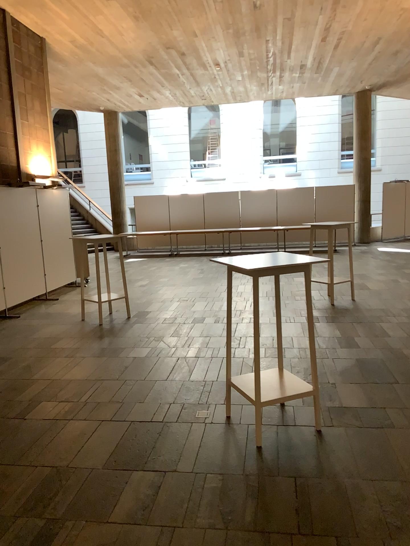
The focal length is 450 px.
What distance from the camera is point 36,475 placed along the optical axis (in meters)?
2.70

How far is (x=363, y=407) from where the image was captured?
11.0ft

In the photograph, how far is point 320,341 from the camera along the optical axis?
4926 millimetres

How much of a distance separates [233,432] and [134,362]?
169cm

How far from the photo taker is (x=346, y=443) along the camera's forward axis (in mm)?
2898

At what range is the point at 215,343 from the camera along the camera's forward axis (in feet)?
16.3

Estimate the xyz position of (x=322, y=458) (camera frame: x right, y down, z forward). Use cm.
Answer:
(72, 116, 275)

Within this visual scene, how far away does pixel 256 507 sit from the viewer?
7.68 ft

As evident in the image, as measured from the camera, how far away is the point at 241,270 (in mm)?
2932

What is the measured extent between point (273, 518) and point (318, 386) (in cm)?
164

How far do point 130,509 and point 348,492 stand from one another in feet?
3.79

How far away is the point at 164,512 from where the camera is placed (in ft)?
7.68

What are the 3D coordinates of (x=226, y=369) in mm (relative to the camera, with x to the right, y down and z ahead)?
(160, 731, 3258)

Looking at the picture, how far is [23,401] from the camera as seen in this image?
372cm

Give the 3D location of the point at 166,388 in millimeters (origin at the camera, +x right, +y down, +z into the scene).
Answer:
(-322, 1041, 3902)

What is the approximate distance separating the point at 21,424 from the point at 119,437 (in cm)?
79
